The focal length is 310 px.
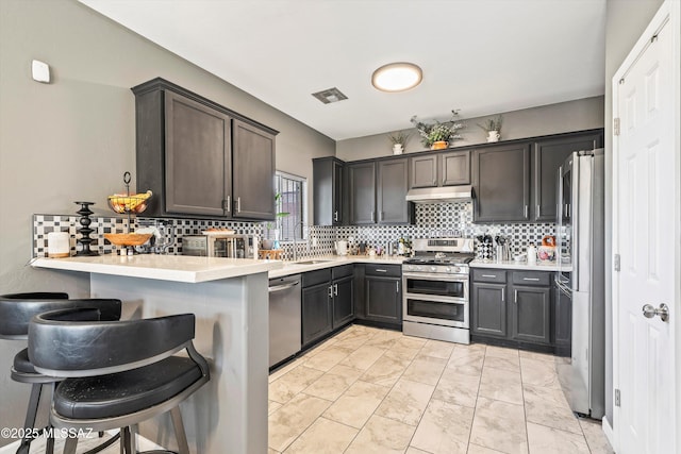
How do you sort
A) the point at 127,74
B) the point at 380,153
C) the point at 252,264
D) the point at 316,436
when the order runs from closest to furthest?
the point at 252,264, the point at 316,436, the point at 127,74, the point at 380,153

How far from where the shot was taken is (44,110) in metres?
1.93

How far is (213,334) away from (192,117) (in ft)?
5.84

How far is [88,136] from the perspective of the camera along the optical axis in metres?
2.14

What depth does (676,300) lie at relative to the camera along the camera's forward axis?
119 centimetres

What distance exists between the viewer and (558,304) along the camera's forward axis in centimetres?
262

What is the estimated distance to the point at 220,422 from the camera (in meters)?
1.48

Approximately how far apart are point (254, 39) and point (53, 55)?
1.33 m

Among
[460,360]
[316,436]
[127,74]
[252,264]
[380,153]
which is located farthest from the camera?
[380,153]

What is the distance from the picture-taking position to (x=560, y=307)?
2.53m

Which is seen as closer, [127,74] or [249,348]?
[249,348]

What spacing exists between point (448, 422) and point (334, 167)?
3.39 m

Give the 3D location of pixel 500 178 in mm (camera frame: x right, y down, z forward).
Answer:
(1983, -606, 3785)

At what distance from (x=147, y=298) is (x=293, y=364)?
171 centimetres

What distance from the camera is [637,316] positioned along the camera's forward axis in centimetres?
156

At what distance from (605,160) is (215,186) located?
2.86 meters

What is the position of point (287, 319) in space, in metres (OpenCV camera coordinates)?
(-0.52, 0.91, 3.00)

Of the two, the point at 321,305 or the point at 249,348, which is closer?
the point at 249,348

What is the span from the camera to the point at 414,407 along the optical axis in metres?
2.24

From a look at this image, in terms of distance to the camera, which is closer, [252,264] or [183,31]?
[252,264]

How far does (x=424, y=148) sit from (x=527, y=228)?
176 centimetres

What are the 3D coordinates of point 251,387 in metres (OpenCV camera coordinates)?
(-0.41, 0.74, 1.41)

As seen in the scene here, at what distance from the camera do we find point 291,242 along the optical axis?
4.07 metres
